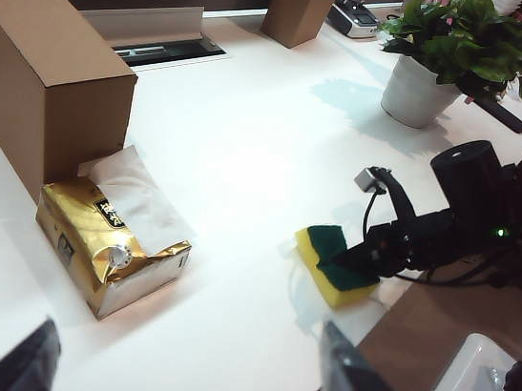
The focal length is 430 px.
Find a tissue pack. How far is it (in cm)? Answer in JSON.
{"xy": [106, 262], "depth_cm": 39.7}
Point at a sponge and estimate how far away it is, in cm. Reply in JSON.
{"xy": [342, 286], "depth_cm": 51.1}
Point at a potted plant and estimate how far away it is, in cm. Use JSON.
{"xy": [458, 47], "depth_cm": 79.3}
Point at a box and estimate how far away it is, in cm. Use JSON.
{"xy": [49, 88], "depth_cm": 37.3}
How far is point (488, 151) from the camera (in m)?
0.433
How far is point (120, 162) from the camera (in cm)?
48.0
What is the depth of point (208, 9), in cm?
100.6
